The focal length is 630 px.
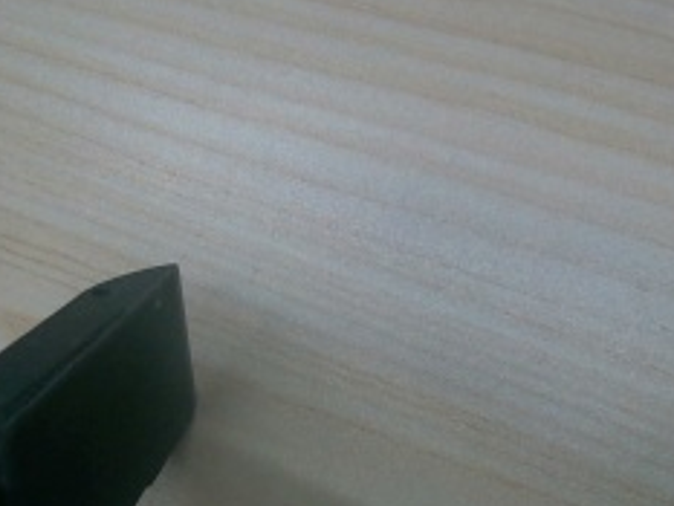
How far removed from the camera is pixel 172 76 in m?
0.14

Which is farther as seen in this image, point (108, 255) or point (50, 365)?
point (108, 255)

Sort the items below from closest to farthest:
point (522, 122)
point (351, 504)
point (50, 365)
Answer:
point (50, 365), point (351, 504), point (522, 122)

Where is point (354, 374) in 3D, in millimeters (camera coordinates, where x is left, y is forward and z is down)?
(-3, 106, 20)

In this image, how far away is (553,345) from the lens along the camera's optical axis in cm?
10.3

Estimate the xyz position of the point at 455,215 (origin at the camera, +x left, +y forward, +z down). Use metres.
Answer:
(-0.022, 0.115, -0.007)

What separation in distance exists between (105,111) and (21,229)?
1.15 inches

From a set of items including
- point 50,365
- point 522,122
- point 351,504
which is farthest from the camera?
point 522,122

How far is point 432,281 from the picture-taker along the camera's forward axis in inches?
4.36

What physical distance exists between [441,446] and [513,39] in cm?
8.6

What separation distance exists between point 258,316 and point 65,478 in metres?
0.05

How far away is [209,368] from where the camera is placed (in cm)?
11.3

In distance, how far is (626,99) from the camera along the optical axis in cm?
12.0

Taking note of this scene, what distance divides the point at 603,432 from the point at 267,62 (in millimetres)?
99

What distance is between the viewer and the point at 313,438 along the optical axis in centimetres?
10.2

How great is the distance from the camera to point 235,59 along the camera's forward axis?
13.9 cm

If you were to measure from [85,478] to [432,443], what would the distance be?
0.05 metres

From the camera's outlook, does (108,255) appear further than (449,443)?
Yes

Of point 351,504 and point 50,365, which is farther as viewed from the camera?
point 351,504

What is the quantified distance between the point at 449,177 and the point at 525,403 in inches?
1.75

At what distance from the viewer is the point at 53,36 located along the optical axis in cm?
15.1

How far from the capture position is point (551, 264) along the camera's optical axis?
0.11 m

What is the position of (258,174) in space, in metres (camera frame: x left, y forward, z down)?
(0.015, 0.126, -0.015)
